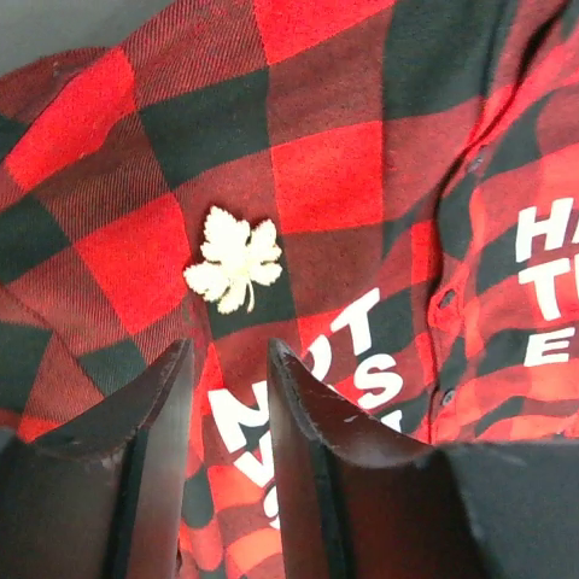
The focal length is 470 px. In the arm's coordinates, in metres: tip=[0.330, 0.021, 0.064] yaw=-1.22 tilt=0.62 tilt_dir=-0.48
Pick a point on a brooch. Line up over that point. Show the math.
Brooch: pixel (234, 259)
Spot straight below the gripper: (184, 303)
Error right in the picture ≈ 0.022 m
Error up in the picture ≈ 0.012 m
Picture right, in the arm's axes = (cos(yaw), sin(yaw)) = (cos(-1.22), sin(-1.22)) = (0.344, -0.939)
Picture up, in the arm's axes = (-sin(yaw), cos(yaw)) = (0.939, 0.344)
Move = error right × picture right + error up × picture up = 0.022 × (0.344, -0.939) + 0.012 × (0.939, 0.344) = (0.019, -0.017) m
Goal = tip + move = (0.330, 0.021) + (0.019, -0.017) = (0.349, 0.004) m
Length of the move = √(0.019² + (-0.017)²) = 0.025 m
Lined up before moving (within 0.02 m)? 0.025 ≥ 0.02, so no
